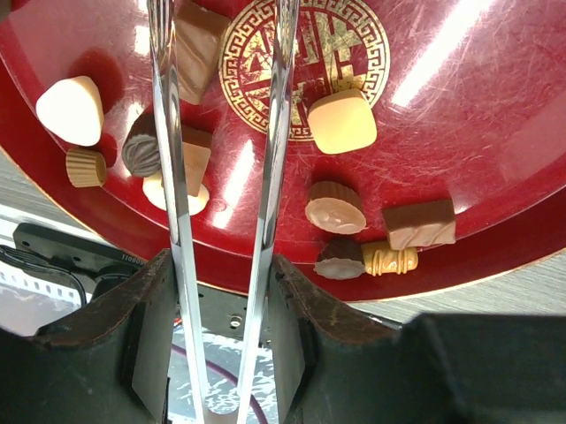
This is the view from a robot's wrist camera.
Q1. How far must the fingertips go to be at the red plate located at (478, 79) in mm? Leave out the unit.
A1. 126

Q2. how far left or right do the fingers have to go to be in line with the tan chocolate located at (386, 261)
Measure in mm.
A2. 98 to the right

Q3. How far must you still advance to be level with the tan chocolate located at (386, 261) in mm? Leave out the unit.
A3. 42

